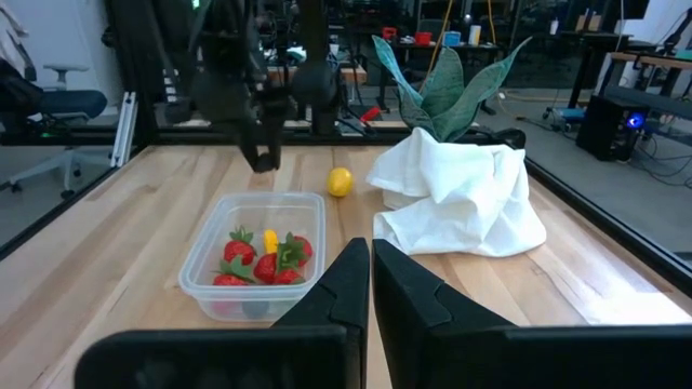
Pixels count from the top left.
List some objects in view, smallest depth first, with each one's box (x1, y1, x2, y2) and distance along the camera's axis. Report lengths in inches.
red strawberry: [213, 274, 249, 286], 12.2 in
red strawberry: [274, 269, 305, 284], 12.7 in
red strawberry: [253, 253, 277, 284], 12.8 in
red strawberry: [224, 227, 255, 266], 13.9 in
small yellow object: [264, 229, 278, 254], 14.9 in
white cloth: [367, 129, 546, 257], 16.2 in
clear plastic container: [178, 192, 325, 321], 16.6 in
green leafy plant: [372, 36, 531, 143], 16.8 in
small yellow object: [328, 167, 354, 197], 20.1 in

